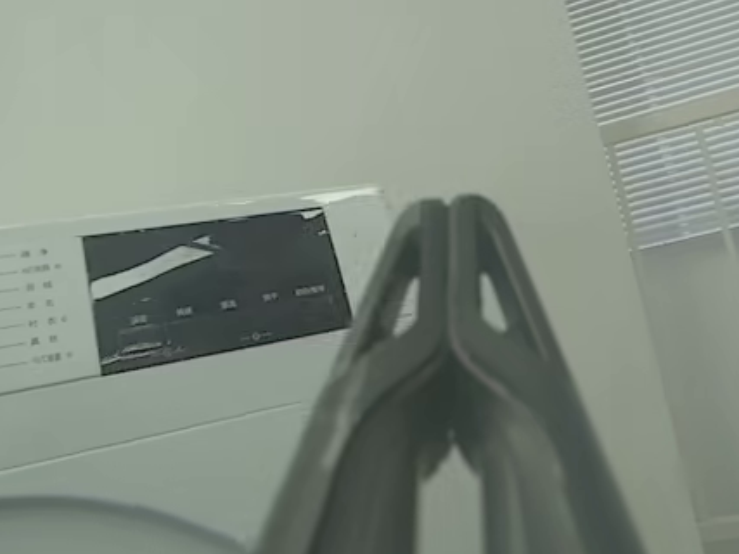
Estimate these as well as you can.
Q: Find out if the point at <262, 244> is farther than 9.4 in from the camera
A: Yes
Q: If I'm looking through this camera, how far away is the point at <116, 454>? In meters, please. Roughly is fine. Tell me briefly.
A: From the lens, the point at <116, 454> is about 0.50 m away.
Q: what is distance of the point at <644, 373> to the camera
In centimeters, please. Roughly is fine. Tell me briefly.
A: From the lens, the point at <644, 373> is about 131 cm away.
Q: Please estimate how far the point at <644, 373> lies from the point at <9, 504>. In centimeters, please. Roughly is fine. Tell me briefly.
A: The estimated distance from the point at <9, 504> to the point at <644, 373> is 103 cm.
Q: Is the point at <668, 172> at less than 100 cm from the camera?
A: No
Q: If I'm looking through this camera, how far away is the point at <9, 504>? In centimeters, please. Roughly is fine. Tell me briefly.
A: The point at <9, 504> is at a depth of 49 cm.
